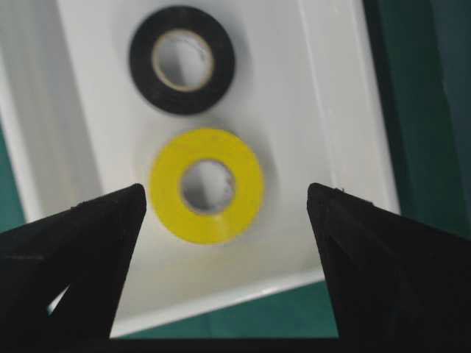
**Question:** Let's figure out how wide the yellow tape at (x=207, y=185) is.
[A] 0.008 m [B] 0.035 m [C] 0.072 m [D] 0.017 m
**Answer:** C

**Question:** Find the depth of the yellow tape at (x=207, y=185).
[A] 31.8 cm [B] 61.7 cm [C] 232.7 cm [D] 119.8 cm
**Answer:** A

